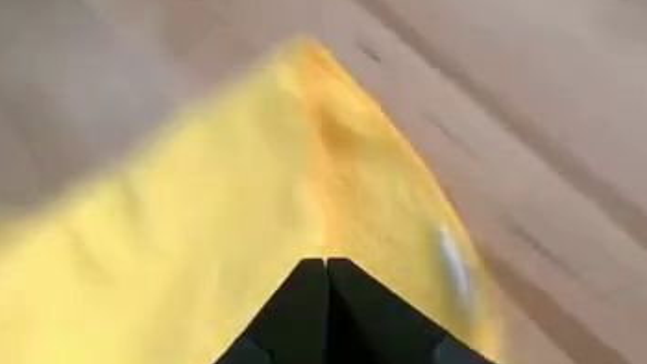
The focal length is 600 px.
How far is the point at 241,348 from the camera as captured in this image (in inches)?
2.76

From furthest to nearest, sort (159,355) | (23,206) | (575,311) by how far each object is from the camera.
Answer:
1. (23,206)
2. (159,355)
3. (575,311)

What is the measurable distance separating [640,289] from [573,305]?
21 mm

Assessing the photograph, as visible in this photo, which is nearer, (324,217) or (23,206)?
(324,217)

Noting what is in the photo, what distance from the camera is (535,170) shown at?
219 millimetres

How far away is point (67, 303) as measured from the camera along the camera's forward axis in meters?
0.246

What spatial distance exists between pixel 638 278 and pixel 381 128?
0.330 ft

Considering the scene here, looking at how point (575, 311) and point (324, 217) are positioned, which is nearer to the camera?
point (575, 311)

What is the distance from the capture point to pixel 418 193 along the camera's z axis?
8.89 inches

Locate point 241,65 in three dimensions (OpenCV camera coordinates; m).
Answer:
(-0.036, -0.051, 0.260)

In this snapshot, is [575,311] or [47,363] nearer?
[575,311]

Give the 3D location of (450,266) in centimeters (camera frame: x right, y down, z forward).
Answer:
(4.4, 3.0, 21.6)

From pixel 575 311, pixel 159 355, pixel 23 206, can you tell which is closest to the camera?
pixel 575 311

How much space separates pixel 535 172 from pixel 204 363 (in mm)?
140

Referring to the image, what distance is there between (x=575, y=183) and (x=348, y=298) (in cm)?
15.2

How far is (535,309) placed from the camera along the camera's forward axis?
0.206 meters

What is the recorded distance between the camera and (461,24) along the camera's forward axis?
0.791 feet

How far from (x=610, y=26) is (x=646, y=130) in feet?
0.136

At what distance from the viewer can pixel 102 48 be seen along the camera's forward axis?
0.281 m

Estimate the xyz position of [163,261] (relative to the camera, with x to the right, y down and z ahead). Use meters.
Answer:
(-0.066, 0.032, 0.241)

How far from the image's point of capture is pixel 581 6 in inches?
9.14

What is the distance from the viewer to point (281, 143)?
0.802 ft

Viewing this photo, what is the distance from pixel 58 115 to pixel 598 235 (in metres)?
0.233
